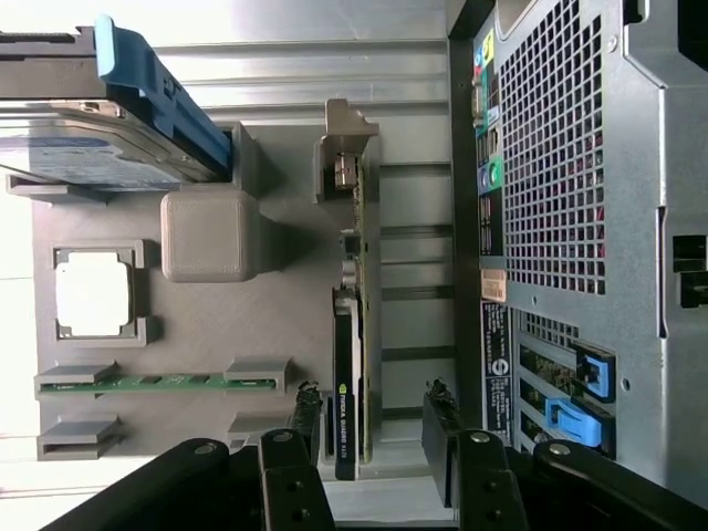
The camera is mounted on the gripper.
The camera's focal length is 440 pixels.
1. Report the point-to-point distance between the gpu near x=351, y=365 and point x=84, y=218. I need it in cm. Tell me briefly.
Taking depth into account, the gpu near x=351, y=365 and point x=84, y=218 are 19.5 centimeters apart.
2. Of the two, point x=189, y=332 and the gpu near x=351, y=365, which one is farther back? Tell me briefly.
Of point x=189, y=332 and the gpu near x=351, y=365, the one sitting further away is point x=189, y=332.
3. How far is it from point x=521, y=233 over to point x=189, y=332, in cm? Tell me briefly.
distance from point x=521, y=233 to point x=189, y=332 is roughly 20.5 centimeters
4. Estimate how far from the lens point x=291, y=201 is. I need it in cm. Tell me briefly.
The range from the camera to point x=291, y=201 is 27.7 centimeters.
